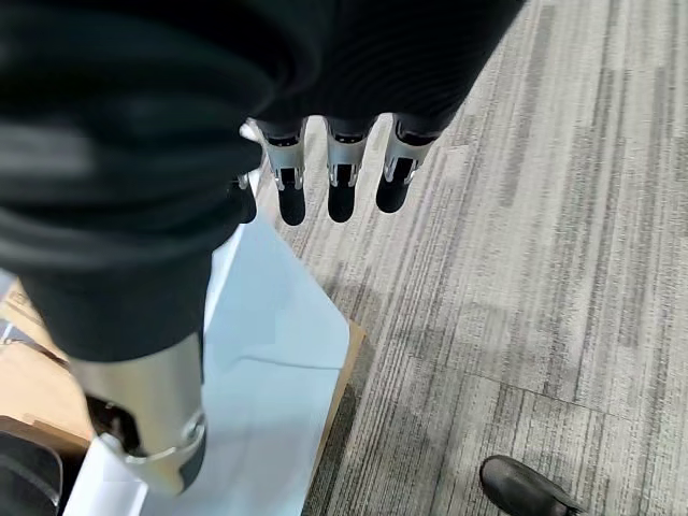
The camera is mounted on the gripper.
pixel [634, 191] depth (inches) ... 22.1
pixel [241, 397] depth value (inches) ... 8.7
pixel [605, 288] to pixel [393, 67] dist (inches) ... 24.8
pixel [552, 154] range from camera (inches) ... 25.1
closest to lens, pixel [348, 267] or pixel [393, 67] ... pixel [393, 67]
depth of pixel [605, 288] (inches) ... 21.0
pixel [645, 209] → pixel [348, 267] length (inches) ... 20.1
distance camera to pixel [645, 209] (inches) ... 21.6
